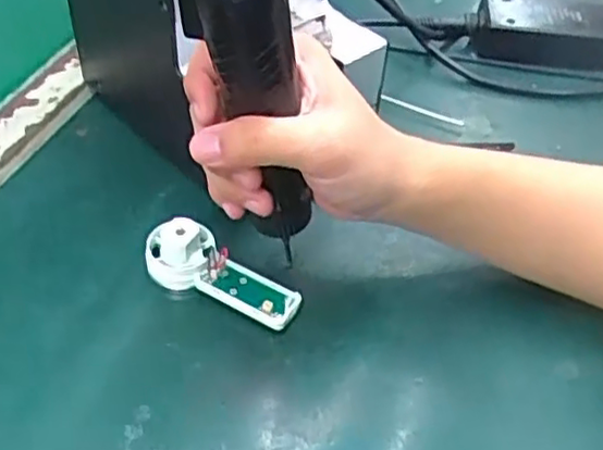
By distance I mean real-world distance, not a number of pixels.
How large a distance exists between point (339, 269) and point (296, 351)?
6.4 cm

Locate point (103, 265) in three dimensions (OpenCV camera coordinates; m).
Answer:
(-0.115, 0.024, 0.424)

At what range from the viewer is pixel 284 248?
1.360 ft

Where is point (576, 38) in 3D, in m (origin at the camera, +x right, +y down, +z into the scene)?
(0.216, -0.147, 0.588)

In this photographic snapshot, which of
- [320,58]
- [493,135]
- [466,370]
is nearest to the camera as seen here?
[320,58]

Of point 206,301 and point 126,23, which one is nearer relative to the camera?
point 206,301

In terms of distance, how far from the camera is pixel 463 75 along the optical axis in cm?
58.0

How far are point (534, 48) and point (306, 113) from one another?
13.11 inches

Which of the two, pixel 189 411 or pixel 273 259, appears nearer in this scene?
pixel 189 411

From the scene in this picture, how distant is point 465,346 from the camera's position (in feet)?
1.341

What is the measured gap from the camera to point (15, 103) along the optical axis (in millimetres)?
515

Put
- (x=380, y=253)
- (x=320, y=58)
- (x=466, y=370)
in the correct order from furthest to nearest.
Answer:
(x=380, y=253), (x=466, y=370), (x=320, y=58)

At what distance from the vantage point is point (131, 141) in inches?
19.89

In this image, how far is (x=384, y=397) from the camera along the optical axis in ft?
1.244

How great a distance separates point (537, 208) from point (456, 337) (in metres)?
0.086

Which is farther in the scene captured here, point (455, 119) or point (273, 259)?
point (455, 119)

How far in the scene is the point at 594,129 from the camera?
1.792 feet

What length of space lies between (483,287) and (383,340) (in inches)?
3.04

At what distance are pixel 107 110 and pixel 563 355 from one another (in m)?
0.339

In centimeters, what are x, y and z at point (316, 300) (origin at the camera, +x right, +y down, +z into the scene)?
(0.8, 4.2, 41.1)

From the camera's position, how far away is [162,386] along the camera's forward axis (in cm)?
37.3

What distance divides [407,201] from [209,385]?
0.137 m

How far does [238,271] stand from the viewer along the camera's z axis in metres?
0.414
